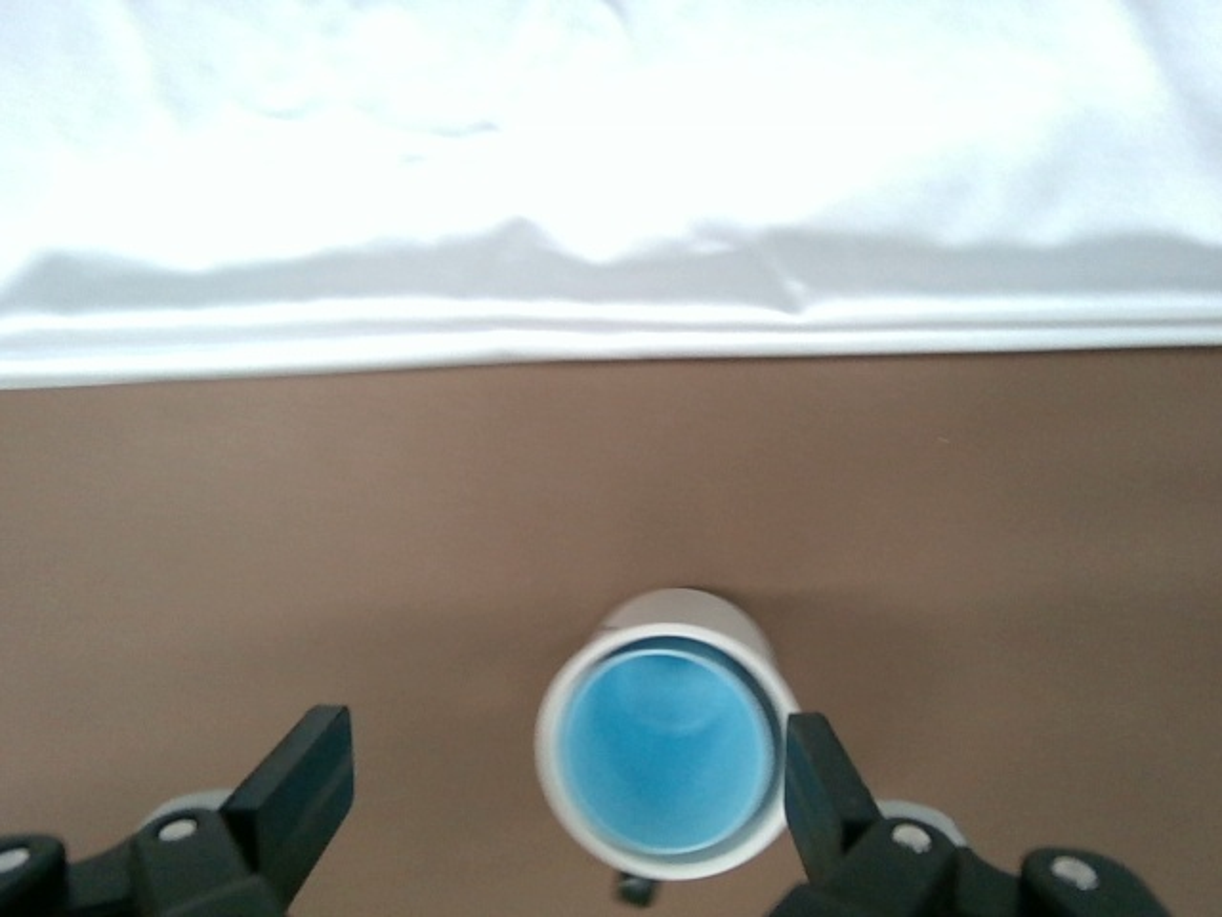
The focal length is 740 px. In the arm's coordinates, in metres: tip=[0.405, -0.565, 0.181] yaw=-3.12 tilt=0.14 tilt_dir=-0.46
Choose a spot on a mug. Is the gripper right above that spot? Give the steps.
Mug: at (659, 616)
Spot straight below the gripper: (623, 633)
Gap right in the picture: about 0.011 m
Gap up in the picture: about 0.001 m
Picture right, in the arm's axes = (cos(yaw), sin(yaw)) = (cos(-3.12), sin(-3.12)) = (-1.000, -0.022)
Picture up, in the arm's axes = (-sin(yaw), cos(yaw)) = (0.022, -1.000)
Move = gap right * picture right + gap up * picture up = 0.011 * (-1.000, -0.022) + 0.001 * (0.022, -1.000) = (-0.011, -0.001) m
Target = tip + move = (0.405, -0.565) + (-0.011, -0.001) = (0.394, -0.566) m
Length of the move = sqrt((-0.011)^2 + (-0.001)^2) = 0.011 m
Lined up (within 0.02 m)? 0.011 < 0.02, so yes
